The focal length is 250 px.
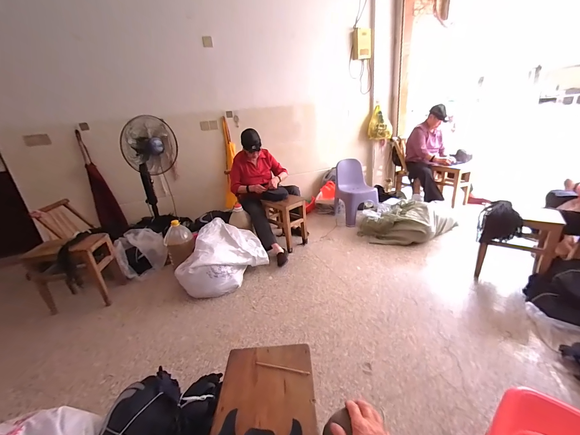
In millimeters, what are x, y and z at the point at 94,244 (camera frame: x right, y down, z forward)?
(-1161, 164, 1509)

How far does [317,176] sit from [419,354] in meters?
2.11

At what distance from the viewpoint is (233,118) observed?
2.32 meters

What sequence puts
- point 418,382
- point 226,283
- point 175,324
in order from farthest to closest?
point 226,283 → point 175,324 → point 418,382

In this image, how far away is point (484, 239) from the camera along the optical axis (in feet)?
4.80

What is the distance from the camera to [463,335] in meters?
1.16

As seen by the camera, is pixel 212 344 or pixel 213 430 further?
pixel 212 344

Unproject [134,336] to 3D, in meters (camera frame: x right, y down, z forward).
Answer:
(-0.817, 0.625, 1.336)

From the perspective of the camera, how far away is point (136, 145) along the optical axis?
164.6cm

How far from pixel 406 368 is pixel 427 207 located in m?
1.30

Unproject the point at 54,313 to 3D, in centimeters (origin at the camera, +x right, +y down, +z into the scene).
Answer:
(-152.6, 62.4, 164.7)

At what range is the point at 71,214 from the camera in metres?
1.74

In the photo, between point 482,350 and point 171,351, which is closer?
point 482,350

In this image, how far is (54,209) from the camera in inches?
64.81

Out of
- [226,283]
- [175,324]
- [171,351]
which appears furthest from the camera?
[226,283]

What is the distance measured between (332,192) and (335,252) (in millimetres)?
802

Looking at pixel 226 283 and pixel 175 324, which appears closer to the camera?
pixel 175 324

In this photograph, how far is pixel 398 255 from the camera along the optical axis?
1823 mm

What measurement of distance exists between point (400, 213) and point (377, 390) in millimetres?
1366

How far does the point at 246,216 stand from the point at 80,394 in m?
1.26

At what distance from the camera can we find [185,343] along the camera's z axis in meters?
1.28

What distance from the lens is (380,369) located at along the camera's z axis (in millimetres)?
1055

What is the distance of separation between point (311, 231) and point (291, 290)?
2.876 ft
